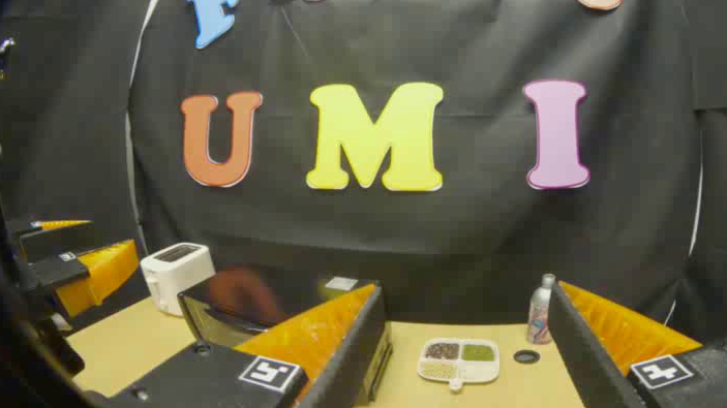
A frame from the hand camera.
Question: Which is further off, the surface at (557, 79) or the surface at (528, 274)?
Answer: surface at (528, 274)

Question: Which is further off, the surface at (444, 394) or the surface at (547, 113)?
Answer: surface at (547, 113)

Question: Which is further off, the surface at (542, 33) or the surface at (246, 165)?
Answer: surface at (246, 165)

Question: From the camera, how far is the surface at (440, 194)? [centimetres] Number only.
Answer: 73.3

